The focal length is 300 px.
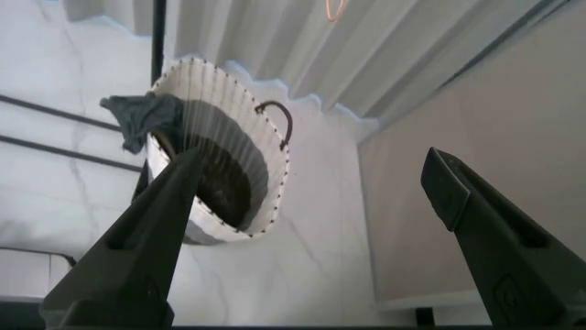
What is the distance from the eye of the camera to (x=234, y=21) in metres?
1.197

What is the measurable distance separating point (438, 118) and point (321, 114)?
57.5 cm

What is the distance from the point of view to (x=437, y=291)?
3.290ft

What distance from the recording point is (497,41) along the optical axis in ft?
3.947

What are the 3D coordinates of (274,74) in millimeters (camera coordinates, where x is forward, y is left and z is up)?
(1492, 88, 454)

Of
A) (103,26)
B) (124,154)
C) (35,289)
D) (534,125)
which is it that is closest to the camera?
(35,289)

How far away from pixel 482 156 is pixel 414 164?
27.7cm

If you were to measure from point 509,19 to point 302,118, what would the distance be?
0.925 metres

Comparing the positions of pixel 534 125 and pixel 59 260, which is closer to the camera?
pixel 59 260

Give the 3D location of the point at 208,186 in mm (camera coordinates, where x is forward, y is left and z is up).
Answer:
(1111, 313, -81)

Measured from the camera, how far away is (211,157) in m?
1.084

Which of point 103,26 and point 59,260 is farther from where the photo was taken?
point 103,26

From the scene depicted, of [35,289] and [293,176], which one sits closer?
[35,289]

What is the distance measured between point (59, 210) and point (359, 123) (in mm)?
1378

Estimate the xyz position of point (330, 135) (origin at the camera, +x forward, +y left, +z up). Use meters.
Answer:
(1.523, -0.197, 0.153)

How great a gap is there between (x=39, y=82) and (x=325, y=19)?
1.098 metres

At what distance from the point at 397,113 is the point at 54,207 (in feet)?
5.129

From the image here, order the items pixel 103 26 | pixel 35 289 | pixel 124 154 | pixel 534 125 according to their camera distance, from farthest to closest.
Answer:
pixel 103 26, pixel 124 154, pixel 534 125, pixel 35 289

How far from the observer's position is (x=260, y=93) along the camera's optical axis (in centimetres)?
148.0

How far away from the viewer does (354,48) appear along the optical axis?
1.290m

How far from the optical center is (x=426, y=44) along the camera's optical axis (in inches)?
48.97

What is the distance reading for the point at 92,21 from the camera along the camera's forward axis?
125.0 centimetres

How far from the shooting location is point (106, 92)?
114.7 cm
